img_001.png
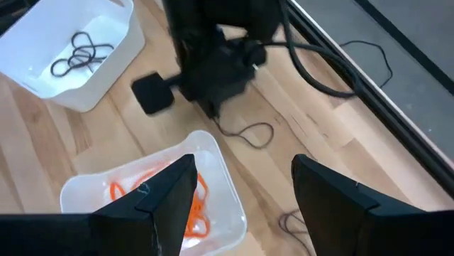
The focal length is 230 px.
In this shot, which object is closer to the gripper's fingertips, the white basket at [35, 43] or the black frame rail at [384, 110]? black frame rail
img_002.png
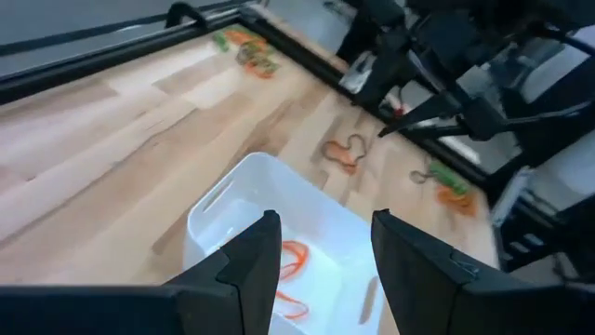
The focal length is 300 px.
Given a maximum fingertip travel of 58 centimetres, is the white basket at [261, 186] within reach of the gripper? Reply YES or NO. YES
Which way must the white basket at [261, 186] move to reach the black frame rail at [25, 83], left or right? left
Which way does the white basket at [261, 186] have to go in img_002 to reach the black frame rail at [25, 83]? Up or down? up
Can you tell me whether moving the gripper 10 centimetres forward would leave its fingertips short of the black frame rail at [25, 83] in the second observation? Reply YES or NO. YES
